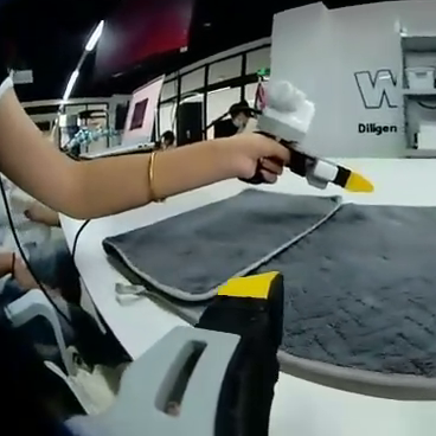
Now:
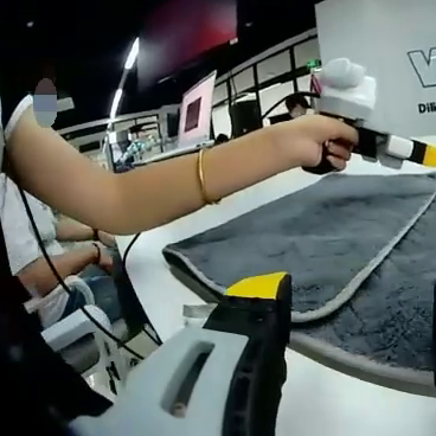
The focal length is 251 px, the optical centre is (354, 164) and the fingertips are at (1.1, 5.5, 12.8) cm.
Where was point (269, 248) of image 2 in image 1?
[181, 248]
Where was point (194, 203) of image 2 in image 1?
[142, 199]
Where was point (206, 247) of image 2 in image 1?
[137, 242]
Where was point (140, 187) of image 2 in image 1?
[98, 178]
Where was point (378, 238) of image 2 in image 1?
[263, 249]
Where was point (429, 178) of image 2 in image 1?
[331, 201]
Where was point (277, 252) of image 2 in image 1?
[184, 252]
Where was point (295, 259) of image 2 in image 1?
[198, 259]
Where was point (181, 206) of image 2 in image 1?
[130, 200]
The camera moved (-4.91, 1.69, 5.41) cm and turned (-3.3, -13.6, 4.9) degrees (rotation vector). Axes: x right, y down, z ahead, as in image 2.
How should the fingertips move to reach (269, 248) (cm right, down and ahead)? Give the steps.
In image 1: (181, 248)
Lens distortion: too large to triangulate
Estimated depth: about 21.0 cm
Right of the camera: about -7.7 cm
Down from the camera: about 7.6 cm
From the fingertips = (right, down, depth) - fingertips = (-7.7, 7.6, 21.0) - (1.1, 5.5, 12.8) = (-8.8, 2.1, 8.2) cm
Would the fingertips close on that exact spot? no
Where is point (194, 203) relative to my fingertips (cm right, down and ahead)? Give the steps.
In image 1: (142, 199)
Lens distortion: too large to triangulate
Estimated depth: about 22.7 cm
Right of the camera: about -17.0 cm
Down from the camera: about 4.1 cm
From the fingertips = (right, down, depth) - fingertips = (-17.0, 4.1, 22.7) - (1.1, 5.5, 12.8) = (-18.1, -1.4, 9.9) cm
Would the fingertips close on that exact spot? no
